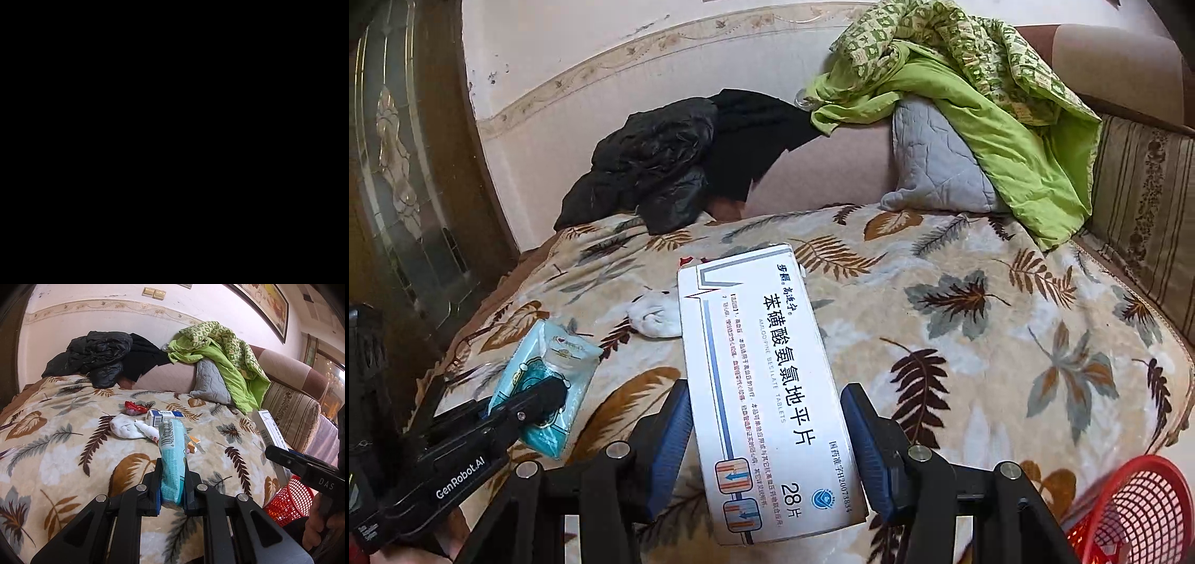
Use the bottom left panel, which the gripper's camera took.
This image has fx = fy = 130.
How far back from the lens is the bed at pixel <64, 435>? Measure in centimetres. The camera is 24.6 cm from the bed at pixel <64, 435>.
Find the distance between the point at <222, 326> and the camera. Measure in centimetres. Depth: 73.8 cm.
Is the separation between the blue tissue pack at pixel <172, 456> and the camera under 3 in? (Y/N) N
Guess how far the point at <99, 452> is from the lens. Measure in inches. Depth: 10.1 in.
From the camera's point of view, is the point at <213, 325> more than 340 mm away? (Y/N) Y
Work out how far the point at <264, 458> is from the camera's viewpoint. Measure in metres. Roughly 0.387 m.
